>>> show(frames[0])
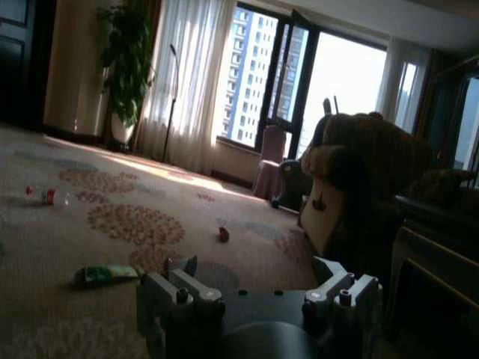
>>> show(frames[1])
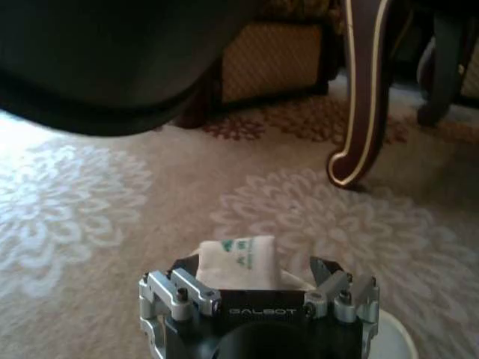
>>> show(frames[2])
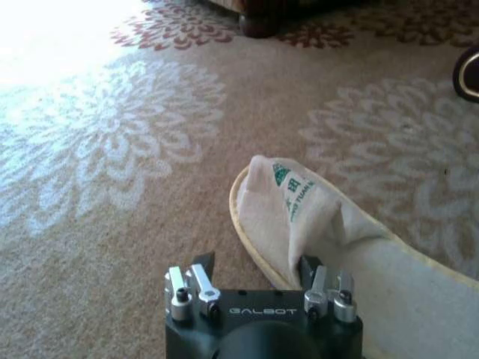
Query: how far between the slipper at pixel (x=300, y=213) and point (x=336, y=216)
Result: 0.03 meters
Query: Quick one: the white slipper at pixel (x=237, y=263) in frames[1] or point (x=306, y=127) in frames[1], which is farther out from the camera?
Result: point (x=306, y=127) in frames[1]
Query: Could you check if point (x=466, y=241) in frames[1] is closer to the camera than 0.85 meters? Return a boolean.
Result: true
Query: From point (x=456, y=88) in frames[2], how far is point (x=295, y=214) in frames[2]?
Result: 0.39 meters
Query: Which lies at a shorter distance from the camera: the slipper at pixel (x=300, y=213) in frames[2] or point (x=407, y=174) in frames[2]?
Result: the slipper at pixel (x=300, y=213) in frames[2]
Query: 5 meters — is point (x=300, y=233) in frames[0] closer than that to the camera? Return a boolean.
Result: true
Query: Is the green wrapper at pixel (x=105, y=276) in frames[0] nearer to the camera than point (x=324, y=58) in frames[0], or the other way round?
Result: the green wrapper at pixel (x=105, y=276) in frames[0]
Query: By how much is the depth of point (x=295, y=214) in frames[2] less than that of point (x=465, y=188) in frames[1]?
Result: 0.34 meters
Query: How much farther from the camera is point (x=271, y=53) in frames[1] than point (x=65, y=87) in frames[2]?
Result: 0.41 meters
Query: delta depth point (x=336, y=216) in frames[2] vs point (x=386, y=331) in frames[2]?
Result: 0.04 meters
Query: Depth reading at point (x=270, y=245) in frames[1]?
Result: 0.28 meters
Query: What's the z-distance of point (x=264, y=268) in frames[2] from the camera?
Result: 0.21 meters
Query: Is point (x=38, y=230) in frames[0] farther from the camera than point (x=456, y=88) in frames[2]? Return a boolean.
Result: true
